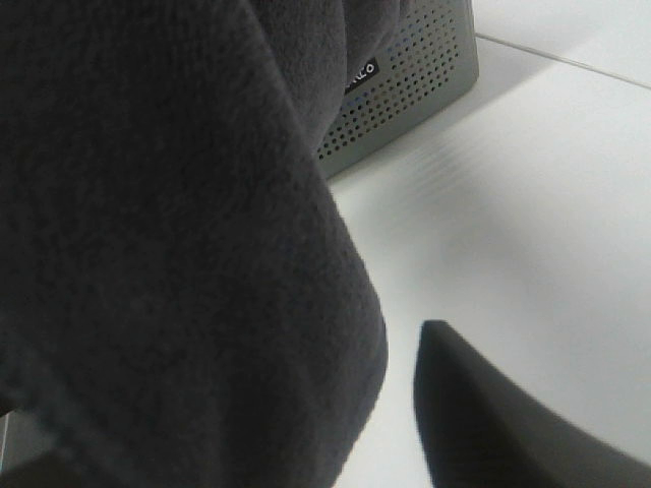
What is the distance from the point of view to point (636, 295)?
317mm

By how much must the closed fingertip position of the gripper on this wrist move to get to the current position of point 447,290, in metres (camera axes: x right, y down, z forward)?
(0.086, 0.014, 0.240)

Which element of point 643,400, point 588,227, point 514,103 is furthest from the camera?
point 514,103

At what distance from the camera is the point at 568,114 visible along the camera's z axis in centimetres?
42.3

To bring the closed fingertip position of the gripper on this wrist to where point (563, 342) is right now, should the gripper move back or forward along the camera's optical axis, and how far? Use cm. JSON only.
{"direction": "forward", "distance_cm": 19.4}

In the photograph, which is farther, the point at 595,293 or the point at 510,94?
the point at 510,94

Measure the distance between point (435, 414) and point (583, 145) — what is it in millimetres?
358

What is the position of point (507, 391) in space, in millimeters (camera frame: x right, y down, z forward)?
(30, 28, 86)

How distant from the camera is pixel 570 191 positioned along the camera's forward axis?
37.7 centimetres

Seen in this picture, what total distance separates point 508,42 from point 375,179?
20.4cm

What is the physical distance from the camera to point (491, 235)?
14.80 inches

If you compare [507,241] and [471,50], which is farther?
[471,50]

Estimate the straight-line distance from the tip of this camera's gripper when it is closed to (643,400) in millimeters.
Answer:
245

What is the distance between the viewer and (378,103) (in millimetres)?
450

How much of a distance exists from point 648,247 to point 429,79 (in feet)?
0.73

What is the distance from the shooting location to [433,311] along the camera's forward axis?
0.35 m

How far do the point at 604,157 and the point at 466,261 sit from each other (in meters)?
0.13

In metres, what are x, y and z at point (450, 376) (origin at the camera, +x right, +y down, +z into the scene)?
(0.023, 0.028, 0.095)

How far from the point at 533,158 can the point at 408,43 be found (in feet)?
0.46

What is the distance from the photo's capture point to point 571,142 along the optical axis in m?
0.40

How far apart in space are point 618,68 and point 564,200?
151 mm

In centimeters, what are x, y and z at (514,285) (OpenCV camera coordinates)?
(12.8, 4.0, 34.7)

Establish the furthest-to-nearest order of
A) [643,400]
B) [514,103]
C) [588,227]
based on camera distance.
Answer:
[514,103] > [588,227] > [643,400]

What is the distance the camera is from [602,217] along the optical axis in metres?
0.36

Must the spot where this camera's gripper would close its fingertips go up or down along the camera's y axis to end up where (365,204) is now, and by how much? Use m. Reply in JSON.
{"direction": "up", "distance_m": 0.050}

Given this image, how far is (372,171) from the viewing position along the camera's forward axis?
45.8cm

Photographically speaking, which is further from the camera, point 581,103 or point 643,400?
point 581,103
